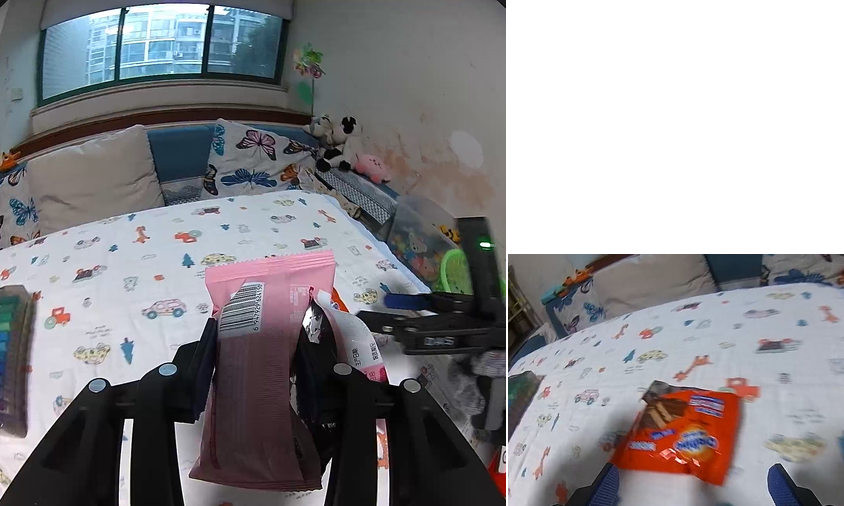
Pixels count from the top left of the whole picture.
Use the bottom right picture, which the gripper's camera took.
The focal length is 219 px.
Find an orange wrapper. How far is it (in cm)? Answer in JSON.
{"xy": [684, 434], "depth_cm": 17.5}
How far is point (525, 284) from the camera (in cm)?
117.7
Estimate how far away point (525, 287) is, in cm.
119.8
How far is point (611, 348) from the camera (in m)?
0.365
